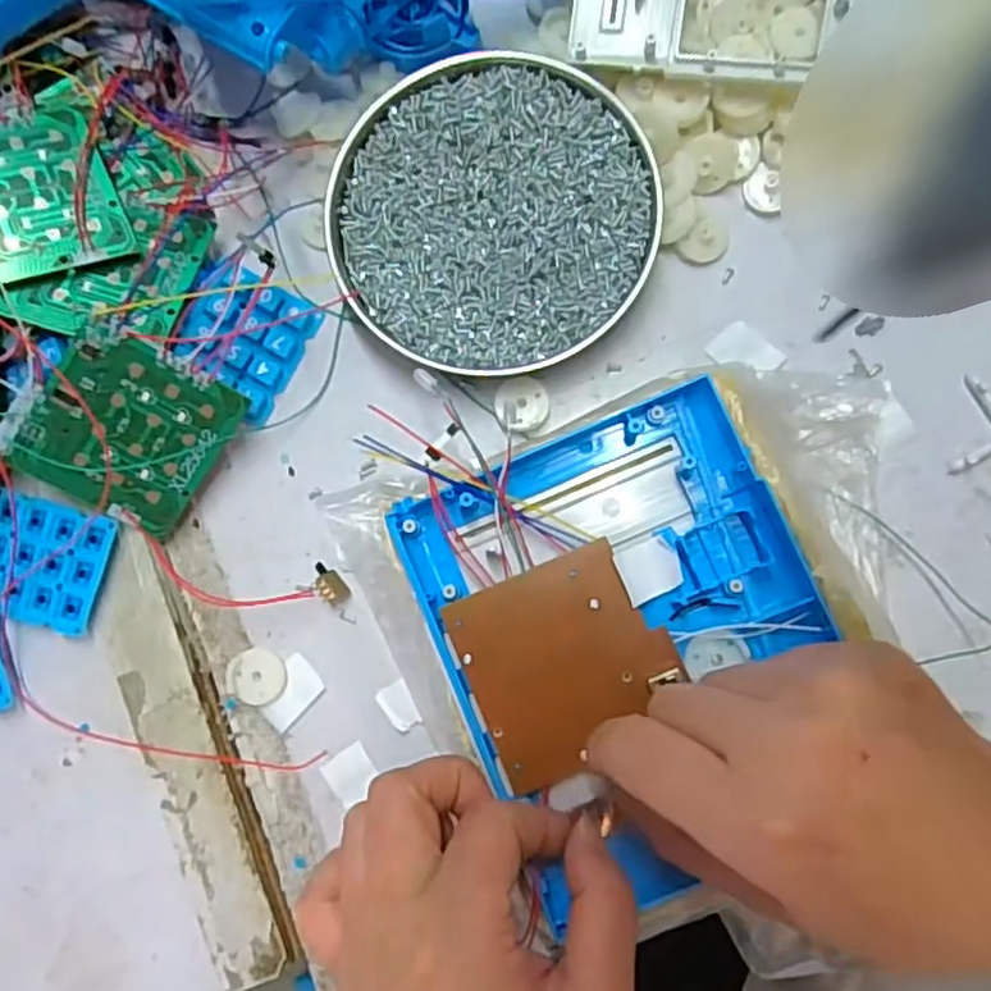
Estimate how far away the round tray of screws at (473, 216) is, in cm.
32.5
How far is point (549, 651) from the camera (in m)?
0.276
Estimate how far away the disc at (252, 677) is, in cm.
32.3
